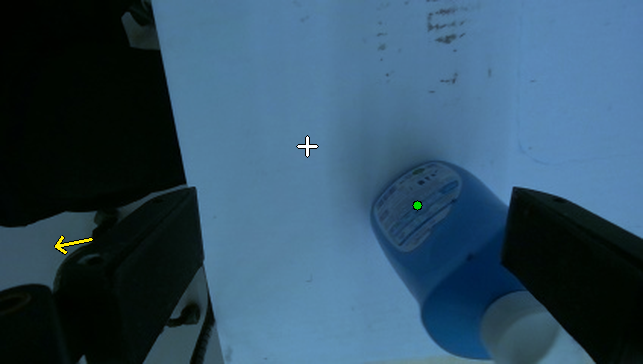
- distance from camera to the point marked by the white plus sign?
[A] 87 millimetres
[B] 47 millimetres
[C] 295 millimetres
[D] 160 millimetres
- C
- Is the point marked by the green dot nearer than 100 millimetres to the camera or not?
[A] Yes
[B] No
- B
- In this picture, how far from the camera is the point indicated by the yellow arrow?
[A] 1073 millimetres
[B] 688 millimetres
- A
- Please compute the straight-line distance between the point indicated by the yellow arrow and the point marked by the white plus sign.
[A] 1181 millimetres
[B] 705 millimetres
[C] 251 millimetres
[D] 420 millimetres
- A
